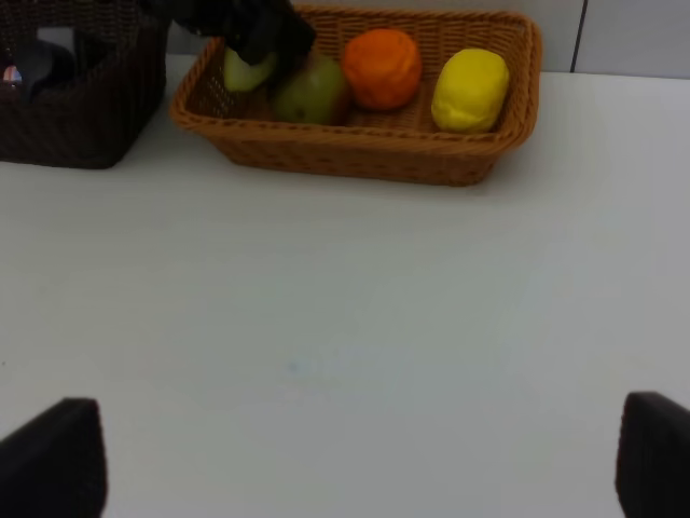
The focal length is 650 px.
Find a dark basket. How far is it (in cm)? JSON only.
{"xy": [82, 123], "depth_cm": 53.8}
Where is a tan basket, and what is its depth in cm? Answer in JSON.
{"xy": [399, 146], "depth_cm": 48.7}
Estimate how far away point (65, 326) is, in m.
0.49
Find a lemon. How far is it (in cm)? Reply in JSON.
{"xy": [470, 92], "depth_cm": 52.6}
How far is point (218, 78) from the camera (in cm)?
59.7
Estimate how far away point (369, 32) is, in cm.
59.0
